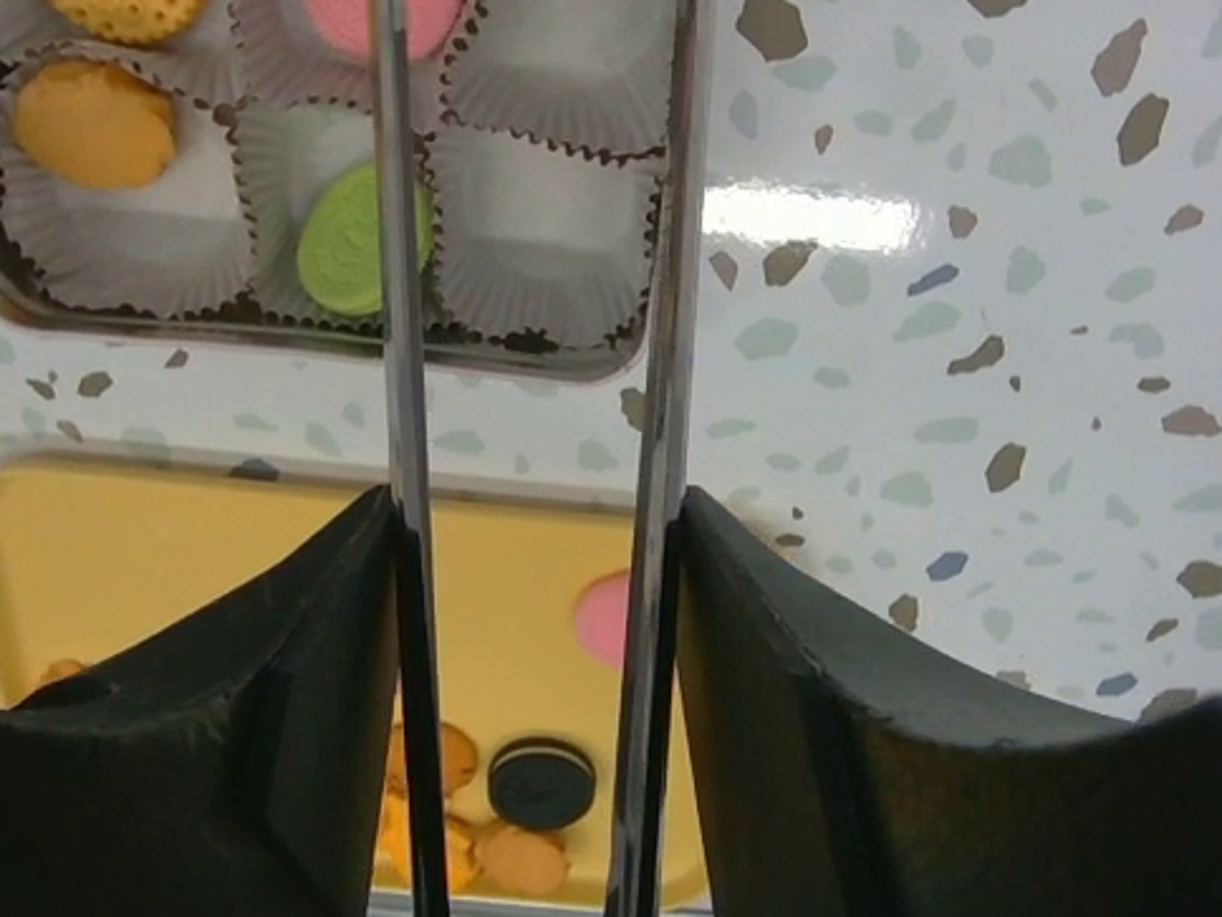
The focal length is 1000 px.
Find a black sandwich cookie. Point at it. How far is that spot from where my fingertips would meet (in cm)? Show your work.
Where the fingertips would meet: pixel (535, 506), depth: about 14.9 cm
Black sandwich cookie: pixel (539, 781), depth: about 41.1 cm
Forward = object depth - fingertip depth = 41.1 - 14.9 = 26.2 cm
Right of the fingertips: about -0.1 cm
Down from the fingertips: about 14.6 cm
Straight-line distance = sqrt(forward^2 + right^2 + down^2) = sqrt(26.2^2 + (-0.1)^2 + 14.6^2) = 30.0 cm
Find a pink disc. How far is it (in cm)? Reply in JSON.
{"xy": [602, 610], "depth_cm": 37.2}
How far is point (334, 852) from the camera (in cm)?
9.8
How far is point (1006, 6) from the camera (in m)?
0.268
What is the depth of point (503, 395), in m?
0.334
